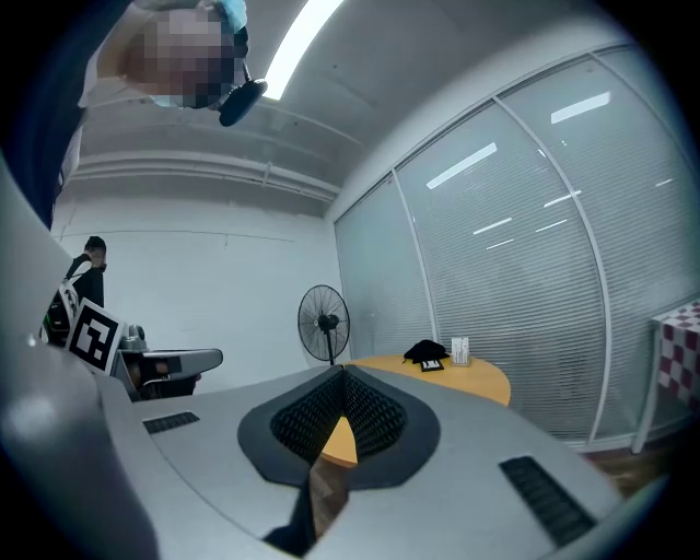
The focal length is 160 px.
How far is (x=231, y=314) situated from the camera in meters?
1.449

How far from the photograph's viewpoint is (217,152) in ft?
5.077

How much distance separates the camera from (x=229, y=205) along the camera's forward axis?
5.526 feet

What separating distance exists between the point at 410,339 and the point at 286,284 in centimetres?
143.3

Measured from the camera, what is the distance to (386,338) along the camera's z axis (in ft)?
4.842

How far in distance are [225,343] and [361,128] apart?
9.803ft

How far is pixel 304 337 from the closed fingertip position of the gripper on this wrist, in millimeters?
1630

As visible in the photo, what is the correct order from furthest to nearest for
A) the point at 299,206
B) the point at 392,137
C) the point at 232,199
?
the point at 299,206, the point at 232,199, the point at 392,137

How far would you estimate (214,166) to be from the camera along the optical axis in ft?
4.120

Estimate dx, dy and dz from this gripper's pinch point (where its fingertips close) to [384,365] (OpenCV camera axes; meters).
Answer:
(0.228, 0.472, 0.841)

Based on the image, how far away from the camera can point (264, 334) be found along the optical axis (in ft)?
5.169

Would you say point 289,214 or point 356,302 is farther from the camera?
point 289,214

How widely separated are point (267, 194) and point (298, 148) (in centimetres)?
76.0

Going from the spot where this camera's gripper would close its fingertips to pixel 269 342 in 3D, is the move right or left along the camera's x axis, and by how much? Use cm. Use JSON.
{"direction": "left", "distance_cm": 82.1}

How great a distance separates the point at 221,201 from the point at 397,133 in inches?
85.01

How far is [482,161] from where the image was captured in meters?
0.785

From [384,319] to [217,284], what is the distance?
171.8cm

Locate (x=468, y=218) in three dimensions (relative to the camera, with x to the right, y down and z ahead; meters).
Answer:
(0.799, -0.420, 0.921)

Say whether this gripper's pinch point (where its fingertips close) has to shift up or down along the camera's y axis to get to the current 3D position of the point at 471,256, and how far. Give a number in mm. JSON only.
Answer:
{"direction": "up", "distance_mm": 213}

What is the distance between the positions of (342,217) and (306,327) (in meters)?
1.436

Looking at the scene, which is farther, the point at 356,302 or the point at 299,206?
the point at 299,206

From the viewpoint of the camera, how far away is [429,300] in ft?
3.780

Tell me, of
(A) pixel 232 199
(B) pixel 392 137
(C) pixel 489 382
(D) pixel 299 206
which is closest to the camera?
(C) pixel 489 382

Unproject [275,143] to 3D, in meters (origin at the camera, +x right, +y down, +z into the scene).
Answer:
(-0.967, -1.809, 1.697)

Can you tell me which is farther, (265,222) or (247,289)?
(265,222)

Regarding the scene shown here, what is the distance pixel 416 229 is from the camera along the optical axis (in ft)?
4.112

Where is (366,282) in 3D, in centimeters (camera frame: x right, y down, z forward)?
(19.0, 1.6, 170.7)
